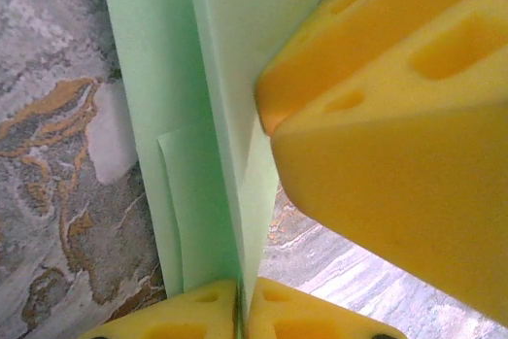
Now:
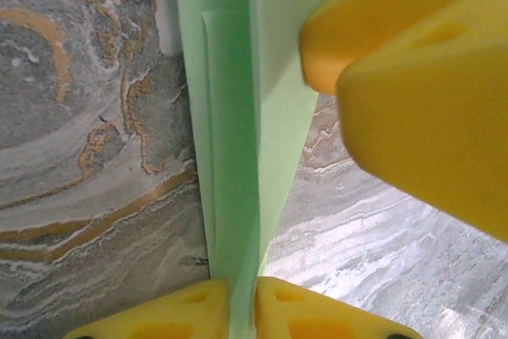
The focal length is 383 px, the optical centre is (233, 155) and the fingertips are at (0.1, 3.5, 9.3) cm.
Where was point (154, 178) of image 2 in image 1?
[109, 306]
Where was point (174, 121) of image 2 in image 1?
[123, 246]
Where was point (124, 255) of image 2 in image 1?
out of view
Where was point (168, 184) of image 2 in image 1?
[125, 307]
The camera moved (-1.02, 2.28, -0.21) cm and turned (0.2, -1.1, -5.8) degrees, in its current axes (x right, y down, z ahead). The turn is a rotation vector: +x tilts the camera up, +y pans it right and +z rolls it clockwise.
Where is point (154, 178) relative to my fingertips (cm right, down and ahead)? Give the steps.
In image 1: (109, 306)
Lens distortion: small
With the camera's turn undone = (109, 306) rotated by (-0.2, 1.1, 5.8) degrees = (102, 294)
Shift in y = 294 - 178 = 116 px
Pixels from centre = 294 - 155 = 139 px
Depth = (focal length * move down - pixels from centre * move ahead) / shift = (383 * 2.28 - 139 * (-0.21)) / 116 = (873.24 - (-29.19)) / 116 = 902.43 / 116 = 7.8 cm
Right of the camera = (x - centre x) * depth / focal length = (154 - 233) * 7.8 / 383 = -1.6 cm
Down from the camera = (y - centre y) * depth / focal length = (178 - 155) * 7.8 / 383 = 0.5 cm
Offset = (right, down, depth) - fingertips = (-1.6, 0.5, 7.8) - (0.1, 3.5, 9.3) = (-1.7, -3.0, -1.5) cm
Between the fingers? no
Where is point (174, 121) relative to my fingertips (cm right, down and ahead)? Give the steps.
In image 1: (123, 246)
Lens distortion: small
With the camera's turn undone = (123, 246) rotated by (-0.2, 1.1, 5.8) degrees = (122, 236)
Shift in y = 236 - 121 = 115 px
Pixels from centre = 236 - 155 = 81 px
Depth = (focal length * move down - pixels from centre * move ahead) / shift = (383 * 2.28 - 81 * (-0.21)) / 115 = (873.24 - (-17.01)) / 115 = 890.25 / 115 = 7.7 cm
Right of the camera = (x - centre x) * depth / focal length = (174 - 233) * 7.7 / 383 = -1.2 cm
Down from the camera = (y - centre y) * depth / focal length = (121 - 155) * 7.7 / 383 = -0.7 cm
Offset = (right, down, depth) - fingertips = (-1.2, -0.7, 7.7) - (0.1, 3.5, 9.3) = (-1.3, -4.2, -1.6) cm
Between the fingers? no
